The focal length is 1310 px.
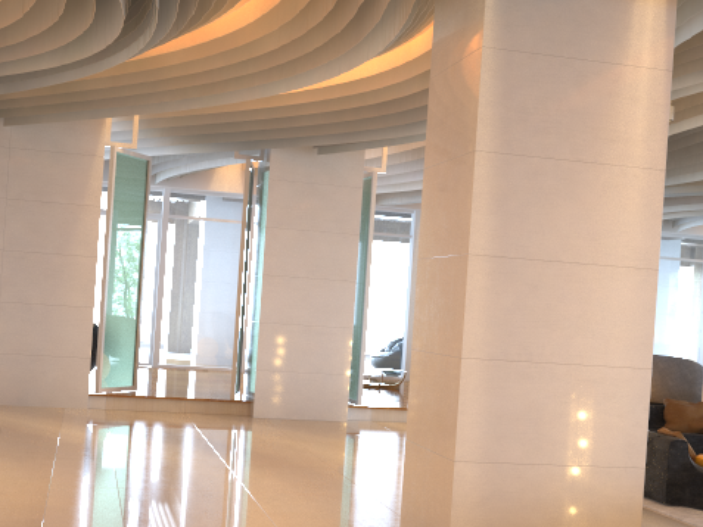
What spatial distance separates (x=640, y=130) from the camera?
8.07 meters

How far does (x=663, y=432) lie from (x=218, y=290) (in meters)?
14.5

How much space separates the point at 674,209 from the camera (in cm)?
2155

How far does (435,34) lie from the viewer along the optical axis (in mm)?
9034

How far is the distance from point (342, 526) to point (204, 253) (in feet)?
52.9

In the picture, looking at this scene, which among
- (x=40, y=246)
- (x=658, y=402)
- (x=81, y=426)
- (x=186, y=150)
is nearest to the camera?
(x=81, y=426)

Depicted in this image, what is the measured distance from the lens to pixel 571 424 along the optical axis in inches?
312

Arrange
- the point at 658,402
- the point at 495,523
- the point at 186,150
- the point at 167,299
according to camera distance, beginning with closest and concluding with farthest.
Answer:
the point at 495,523, the point at 186,150, the point at 658,402, the point at 167,299

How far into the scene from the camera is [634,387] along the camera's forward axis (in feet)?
26.3

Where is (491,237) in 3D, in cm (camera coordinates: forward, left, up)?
(786, -85, 16)

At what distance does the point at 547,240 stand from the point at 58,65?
5853mm

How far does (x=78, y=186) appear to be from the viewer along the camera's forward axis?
17097 millimetres

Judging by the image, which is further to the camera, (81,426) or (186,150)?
(186,150)

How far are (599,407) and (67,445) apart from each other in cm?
657

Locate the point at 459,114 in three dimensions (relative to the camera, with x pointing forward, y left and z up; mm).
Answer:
(8271, -682, 942)

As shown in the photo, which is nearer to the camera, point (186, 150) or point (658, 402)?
point (186, 150)

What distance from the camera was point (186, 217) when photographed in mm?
24644

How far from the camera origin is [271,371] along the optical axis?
1722 cm

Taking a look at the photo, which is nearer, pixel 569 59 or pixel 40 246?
pixel 569 59

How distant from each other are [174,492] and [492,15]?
454 centimetres

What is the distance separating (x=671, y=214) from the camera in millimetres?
22915

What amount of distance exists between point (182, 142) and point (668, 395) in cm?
904

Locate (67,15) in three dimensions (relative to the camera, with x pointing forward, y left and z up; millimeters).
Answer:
(11434, 2390, 2093)
